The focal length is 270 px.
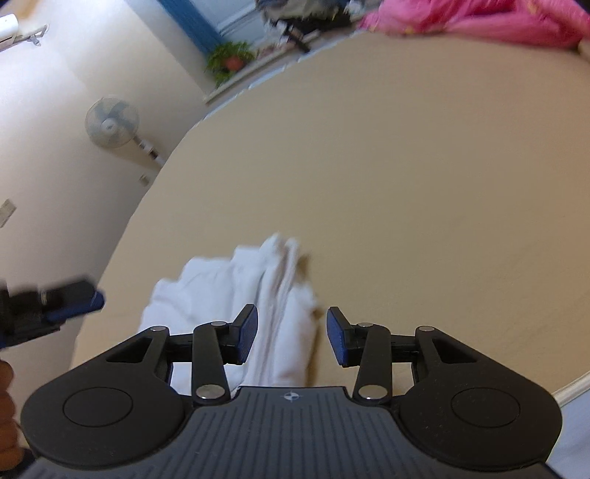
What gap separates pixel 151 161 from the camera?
2.192 metres

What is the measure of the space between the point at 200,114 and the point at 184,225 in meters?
1.883

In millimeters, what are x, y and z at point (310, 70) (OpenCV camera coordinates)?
(63, -715, 962)

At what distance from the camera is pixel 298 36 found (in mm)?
1594

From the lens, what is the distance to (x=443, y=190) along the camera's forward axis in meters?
0.273

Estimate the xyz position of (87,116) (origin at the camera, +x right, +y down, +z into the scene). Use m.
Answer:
(-1.623, -1.018, 1.537)

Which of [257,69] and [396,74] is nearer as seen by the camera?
[396,74]

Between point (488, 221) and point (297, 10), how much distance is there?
2.263 m

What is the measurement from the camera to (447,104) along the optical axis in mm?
369

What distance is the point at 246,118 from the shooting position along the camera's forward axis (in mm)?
918

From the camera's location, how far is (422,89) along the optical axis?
437 mm

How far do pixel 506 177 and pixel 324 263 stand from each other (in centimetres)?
23.1

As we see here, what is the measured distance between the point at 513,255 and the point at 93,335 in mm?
824

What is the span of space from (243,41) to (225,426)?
2.686 m

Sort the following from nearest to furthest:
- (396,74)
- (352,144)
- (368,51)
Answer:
1. (352,144)
2. (396,74)
3. (368,51)

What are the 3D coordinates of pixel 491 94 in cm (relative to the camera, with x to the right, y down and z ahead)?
(33.1, -25.7, 32.5)

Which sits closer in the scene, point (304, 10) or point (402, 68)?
point (402, 68)

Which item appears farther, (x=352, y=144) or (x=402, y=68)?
(x=402, y=68)

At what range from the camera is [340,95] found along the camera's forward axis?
1.988 feet

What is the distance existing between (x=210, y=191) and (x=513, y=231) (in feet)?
1.965

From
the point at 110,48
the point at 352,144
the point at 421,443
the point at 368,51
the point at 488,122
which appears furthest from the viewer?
the point at 110,48

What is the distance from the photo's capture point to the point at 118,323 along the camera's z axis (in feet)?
1.623

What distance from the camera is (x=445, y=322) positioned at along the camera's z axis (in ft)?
0.627
